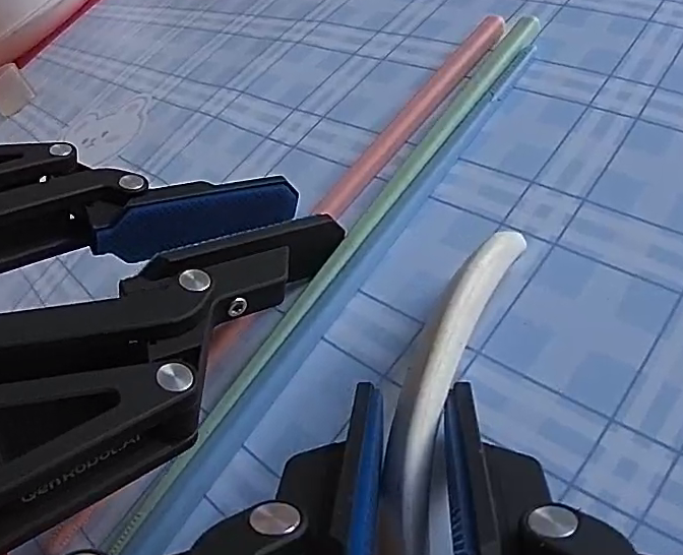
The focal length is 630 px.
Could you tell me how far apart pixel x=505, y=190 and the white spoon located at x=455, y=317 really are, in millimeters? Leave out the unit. 52
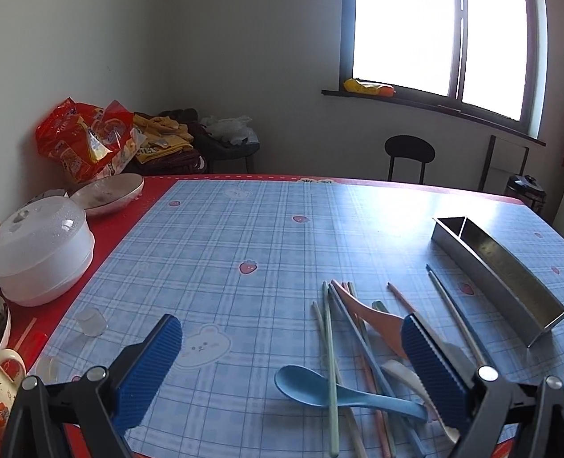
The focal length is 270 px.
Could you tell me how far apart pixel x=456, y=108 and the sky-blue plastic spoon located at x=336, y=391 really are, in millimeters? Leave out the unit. 1648
